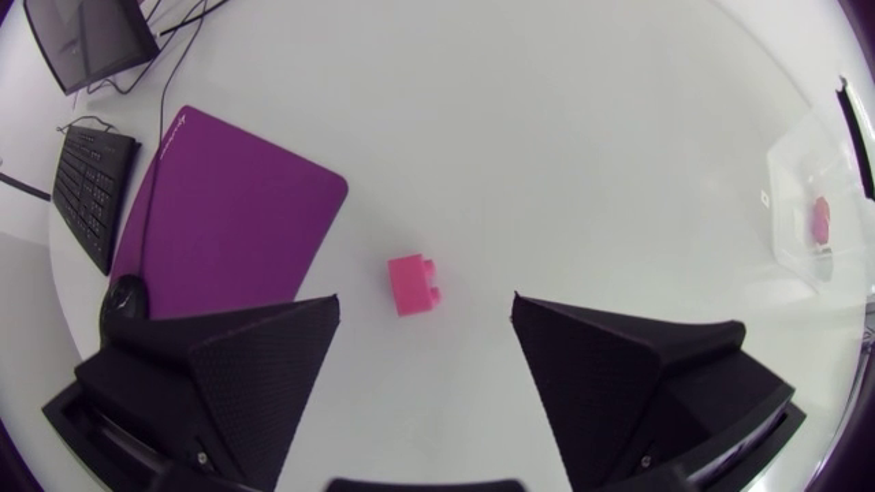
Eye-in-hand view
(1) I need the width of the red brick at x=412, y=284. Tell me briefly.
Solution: Best guess: 2.3 cm.
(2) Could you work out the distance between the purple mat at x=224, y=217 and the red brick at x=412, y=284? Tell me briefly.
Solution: 17.0 cm
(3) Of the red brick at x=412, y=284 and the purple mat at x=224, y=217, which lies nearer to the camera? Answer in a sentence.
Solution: The red brick is closer.
